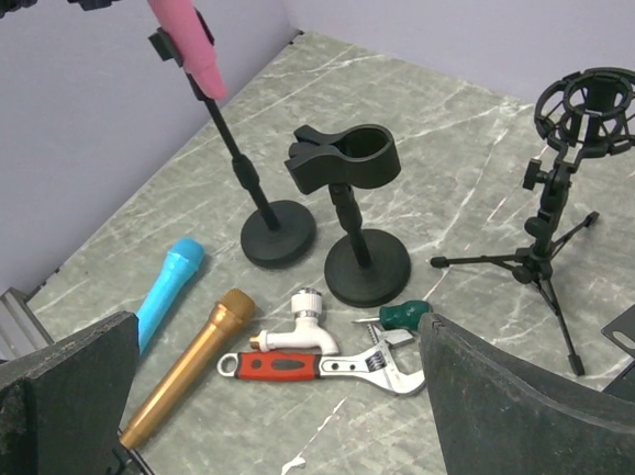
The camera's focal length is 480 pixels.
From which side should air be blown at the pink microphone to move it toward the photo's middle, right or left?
Left

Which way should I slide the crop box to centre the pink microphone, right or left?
Left

